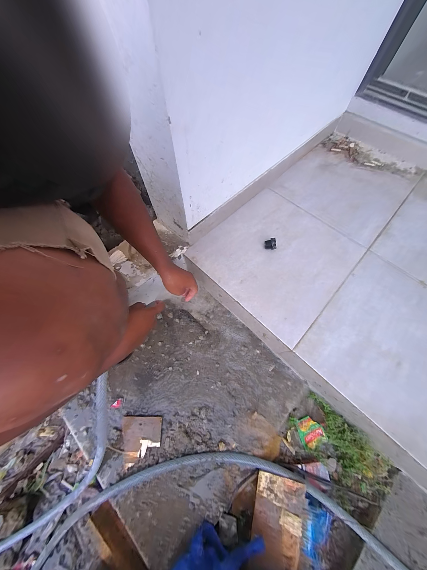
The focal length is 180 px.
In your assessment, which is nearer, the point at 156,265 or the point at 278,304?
the point at 156,265

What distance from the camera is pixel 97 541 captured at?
42.5 centimetres

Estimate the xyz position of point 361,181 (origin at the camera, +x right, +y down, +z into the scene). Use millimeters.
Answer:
(572, -400, 692)

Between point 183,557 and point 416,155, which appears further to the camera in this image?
point 416,155

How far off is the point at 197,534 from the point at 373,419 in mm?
460

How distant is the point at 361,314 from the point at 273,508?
1.680 ft

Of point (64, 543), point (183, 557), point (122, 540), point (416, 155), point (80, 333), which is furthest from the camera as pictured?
point (416, 155)

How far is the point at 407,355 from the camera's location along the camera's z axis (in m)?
0.426

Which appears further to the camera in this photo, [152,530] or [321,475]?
[321,475]

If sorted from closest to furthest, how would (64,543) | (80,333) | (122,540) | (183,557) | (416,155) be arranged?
(80,333) → (183,557) → (122,540) → (64,543) → (416,155)

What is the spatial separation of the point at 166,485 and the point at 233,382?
11.08 inches

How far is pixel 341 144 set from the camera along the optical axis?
2.564 ft

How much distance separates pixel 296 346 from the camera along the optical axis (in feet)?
1.398

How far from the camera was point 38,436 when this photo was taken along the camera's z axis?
54.6 centimetres

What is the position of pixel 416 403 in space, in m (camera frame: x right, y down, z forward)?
(0.440, 0.256, 0.389)

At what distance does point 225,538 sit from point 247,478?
0.136 m

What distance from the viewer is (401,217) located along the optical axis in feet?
2.012

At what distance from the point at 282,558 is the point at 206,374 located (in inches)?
16.23

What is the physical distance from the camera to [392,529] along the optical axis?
0.428 m

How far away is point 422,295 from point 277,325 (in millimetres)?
429

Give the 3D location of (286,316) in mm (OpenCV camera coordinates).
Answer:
(184, 79, 453)

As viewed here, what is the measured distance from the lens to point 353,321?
0.452 metres

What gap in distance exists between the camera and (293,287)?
1.604ft
